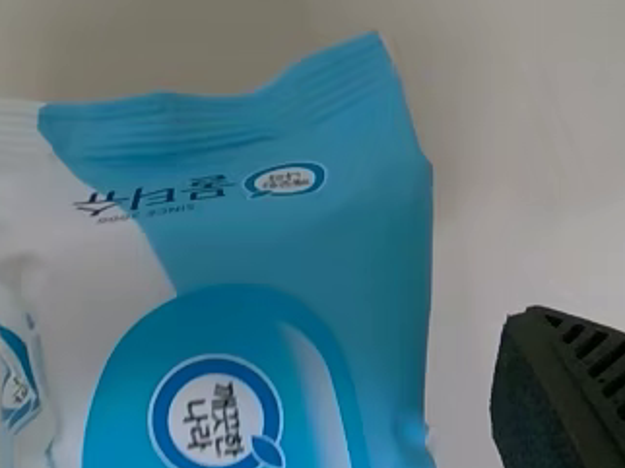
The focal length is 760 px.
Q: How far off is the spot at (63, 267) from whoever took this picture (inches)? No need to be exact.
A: Around 4 inches.
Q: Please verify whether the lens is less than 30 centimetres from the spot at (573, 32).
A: Yes.
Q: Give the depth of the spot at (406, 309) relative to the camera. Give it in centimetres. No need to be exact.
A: Around 12 centimetres.
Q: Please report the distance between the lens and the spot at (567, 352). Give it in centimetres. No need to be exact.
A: Around 10 centimetres.
